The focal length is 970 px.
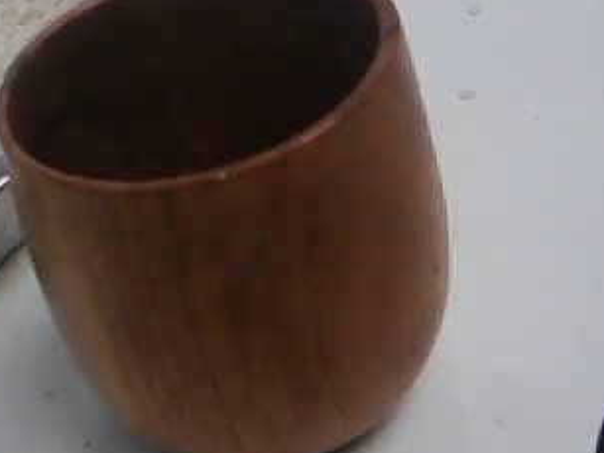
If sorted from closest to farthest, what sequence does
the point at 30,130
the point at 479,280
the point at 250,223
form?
the point at 250,223 → the point at 30,130 → the point at 479,280

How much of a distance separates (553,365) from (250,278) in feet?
0.274

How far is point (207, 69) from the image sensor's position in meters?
0.189

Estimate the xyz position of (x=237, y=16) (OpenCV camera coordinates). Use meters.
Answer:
(-0.012, -0.039, 0.182)

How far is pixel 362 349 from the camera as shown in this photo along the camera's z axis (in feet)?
0.519

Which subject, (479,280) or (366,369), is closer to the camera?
(366,369)

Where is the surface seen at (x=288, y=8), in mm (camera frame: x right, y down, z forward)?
(-3, -39, 177)

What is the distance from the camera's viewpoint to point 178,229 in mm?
137

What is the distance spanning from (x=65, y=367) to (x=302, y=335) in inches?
3.41

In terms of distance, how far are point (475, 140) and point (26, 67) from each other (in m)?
0.127

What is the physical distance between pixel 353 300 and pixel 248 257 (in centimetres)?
2.0

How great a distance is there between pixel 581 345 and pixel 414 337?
5.0cm

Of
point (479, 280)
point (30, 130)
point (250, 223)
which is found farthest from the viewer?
point (479, 280)

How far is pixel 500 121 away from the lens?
258 mm

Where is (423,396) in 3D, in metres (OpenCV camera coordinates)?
(0.024, 0.034, 0.197)

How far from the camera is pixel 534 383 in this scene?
7.71 inches

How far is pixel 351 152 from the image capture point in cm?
13.8

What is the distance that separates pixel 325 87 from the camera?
18.4cm

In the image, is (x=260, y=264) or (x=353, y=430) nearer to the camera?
(x=260, y=264)

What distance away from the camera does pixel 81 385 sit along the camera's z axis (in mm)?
212

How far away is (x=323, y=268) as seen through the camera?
0.144 metres

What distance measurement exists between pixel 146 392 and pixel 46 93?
0.183ft

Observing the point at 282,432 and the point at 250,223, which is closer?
the point at 250,223
